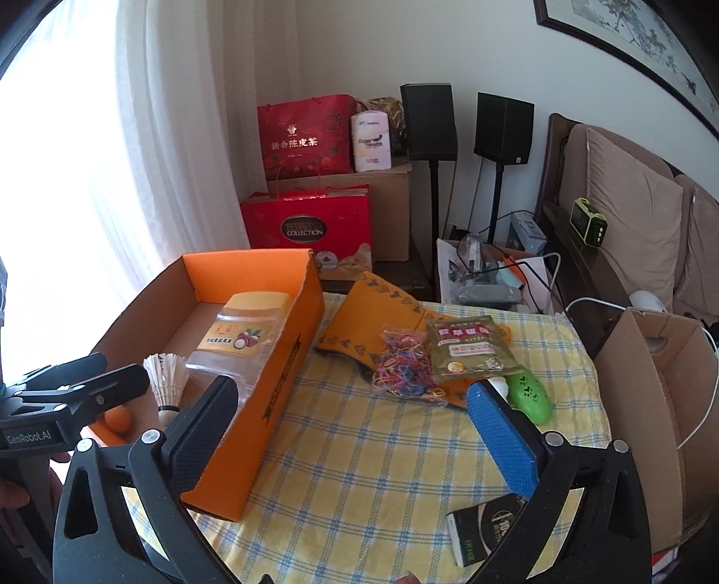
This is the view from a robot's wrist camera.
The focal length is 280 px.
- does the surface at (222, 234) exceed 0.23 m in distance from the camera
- Yes.
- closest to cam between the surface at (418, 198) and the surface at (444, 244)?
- The surface at (444, 244) is nearer the lens.
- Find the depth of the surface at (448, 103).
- The camera is 0.549 m from the surface at (448, 103).
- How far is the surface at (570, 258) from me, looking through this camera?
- That's 0.562 m.
